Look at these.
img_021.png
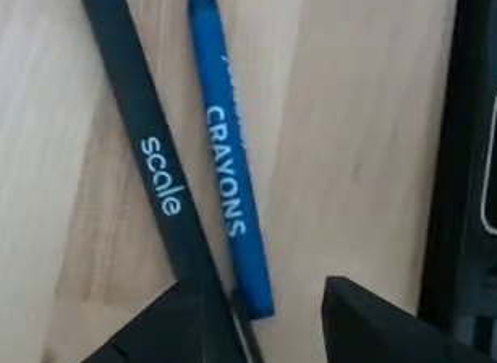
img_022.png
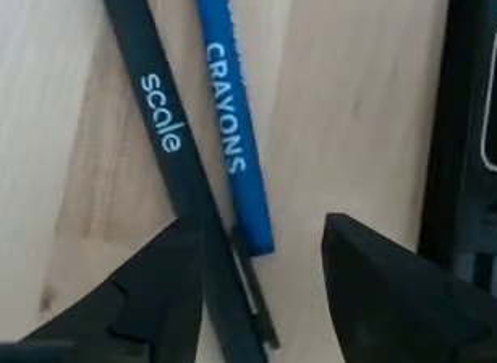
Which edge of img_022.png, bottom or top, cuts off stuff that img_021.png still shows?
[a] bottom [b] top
b
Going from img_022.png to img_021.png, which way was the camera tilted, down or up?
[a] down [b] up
b
